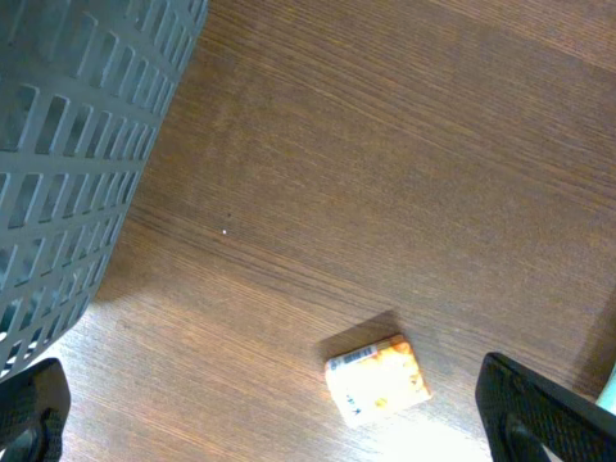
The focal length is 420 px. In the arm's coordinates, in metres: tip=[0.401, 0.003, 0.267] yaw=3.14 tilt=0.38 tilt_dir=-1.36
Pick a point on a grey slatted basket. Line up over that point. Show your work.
Grey slatted basket: at (19, 90)
Spot straight below the gripper: (301, 245)
Error right in the image ≈ -0.101 m
Error up in the image ≈ 0.081 m
Image right, in the arm's axes = (cos(yaw), sin(yaw)) = (cos(3.14), sin(3.14)) = (-1.000, 0.002)
Image up, in the arm's axes = (-sin(yaw), cos(yaw)) = (-0.002, -1.000)
Move = error right * image right + error up * image up = -0.101 * (-1.000, 0.002) + 0.081 * (-0.002, -1.000) = (0.101, -0.081) m
Goal = tip + move = (0.401, 0.003) + (0.101, -0.081) = (0.502, -0.078) m
Length of the move = sqrt(0.101^2 + (-0.081)^2) = 0.129 m
Lined up already (within 0.02 m)? 0.129 >= 0.02, so no
